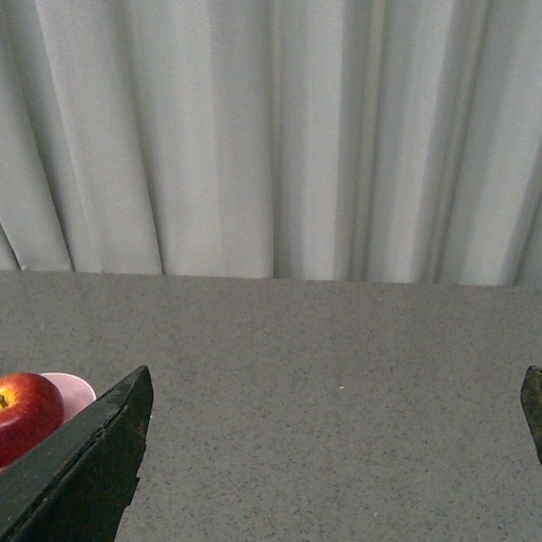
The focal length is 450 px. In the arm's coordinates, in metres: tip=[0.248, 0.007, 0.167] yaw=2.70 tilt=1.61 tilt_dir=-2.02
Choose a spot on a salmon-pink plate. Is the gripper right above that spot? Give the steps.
Salmon-pink plate: pixel (77, 392)
Going straight down, the gripper lands: below the image
Offset right in the image ≈ -0.223 m
Offset up in the image ≈ 0.259 m
Image right, in the arm's axes = (cos(yaw), sin(yaw)) = (cos(2.70), sin(2.70)) = (-0.904, 0.427)
Image up, in the arm's axes = (-sin(yaw), cos(yaw)) = (-0.427, -0.904)
Move = offset right × image right + offset up × image up = -0.223 × (-0.904, 0.427) + 0.259 × (-0.427, -0.904) = (0.091, -0.329) m
New position = tip + move = (0.248, 0.007) + (0.091, -0.329) = (0.339, -0.322) m
Distance to move = √(0.091² + (-0.329)²) = 0.341 m
Lined up (within 0.02 m)? 0.341 ≥ 0.02, so no
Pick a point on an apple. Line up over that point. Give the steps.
Apple: pixel (16, 409)
Going straight down, the gripper lands: below the image
Offset right in the image ≈ -0.237 m
Offset up in the image ≈ 0.195 m
Image right, in the arm's axes = (cos(yaw), sin(yaw)) = (cos(2.70), sin(2.70)) = (-0.904, 0.427)
Image up, in the arm's axes = (-sin(yaw), cos(yaw)) = (-0.427, -0.904)
Move = offset right × image right + offset up × image up = -0.237 × (-0.904, 0.427) + 0.195 × (-0.427, -0.904) = (0.131, -0.277) m
New position = tip + move = (0.248, 0.007) + (0.131, -0.277) = (0.379, -0.270) m
Distance to move = √(0.131² + (-0.277)²) = 0.306 m
Already lined up (within 0.02 m)? 0.306 ≥ 0.02, so no
